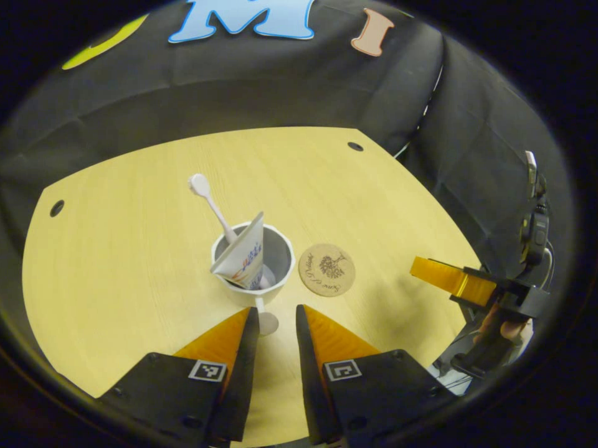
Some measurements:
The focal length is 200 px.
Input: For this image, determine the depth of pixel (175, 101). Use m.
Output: 0.350 m
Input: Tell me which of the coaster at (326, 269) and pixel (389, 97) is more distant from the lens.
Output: pixel (389, 97)
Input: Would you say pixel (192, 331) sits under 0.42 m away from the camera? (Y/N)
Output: Y
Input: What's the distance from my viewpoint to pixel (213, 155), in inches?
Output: 15.3 in
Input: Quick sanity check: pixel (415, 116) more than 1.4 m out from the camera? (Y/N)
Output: N
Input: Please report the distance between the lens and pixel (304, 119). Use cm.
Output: 60.2 cm
